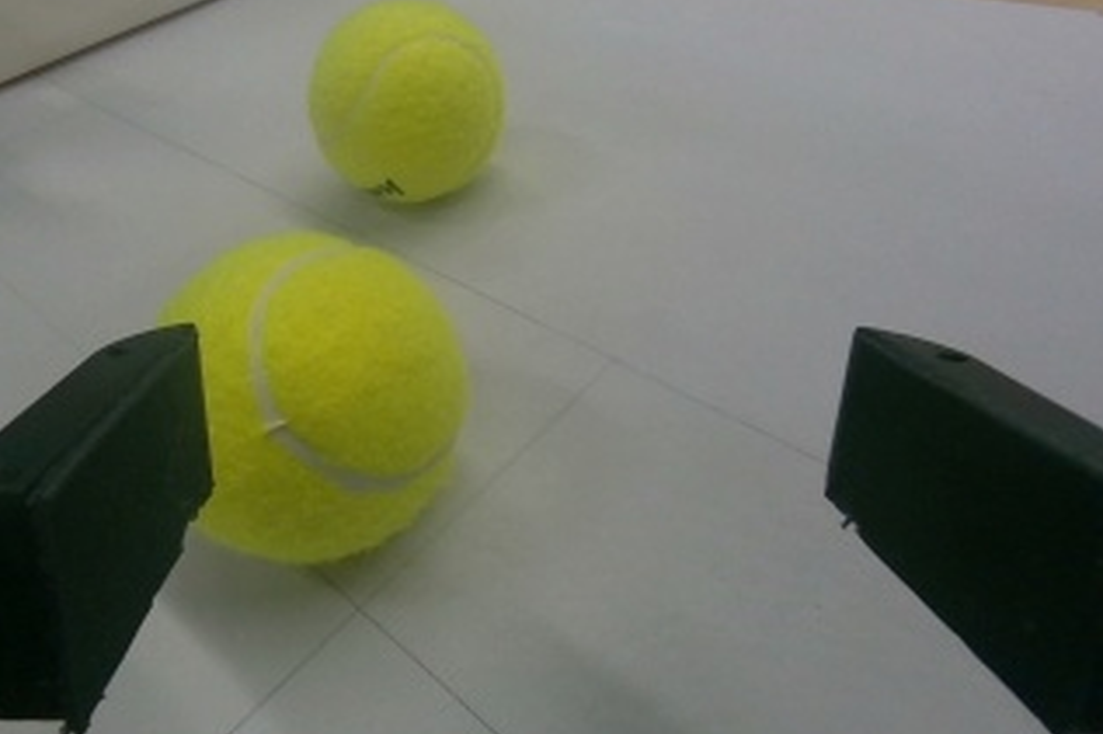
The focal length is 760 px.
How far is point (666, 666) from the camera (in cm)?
14.1
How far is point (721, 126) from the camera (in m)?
0.287
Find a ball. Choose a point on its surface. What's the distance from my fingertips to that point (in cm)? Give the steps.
Where the fingertips would meet: at (507, 370), depth ≈ 11.2 cm
Ball: at (332, 360), depth ≈ 13.4 cm
Forward = object depth - fingertip depth = 13.4 - 11.2 = 2.2 cm
Right of the fingertips ≈ -2.9 cm
Down from the fingertips ≈ -0.1 cm
Straight-line distance = √(forward² + right² + down²) = √(2.2² + (-2.9)² + (-0.1)²) = 3.6 cm
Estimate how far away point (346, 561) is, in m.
0.165
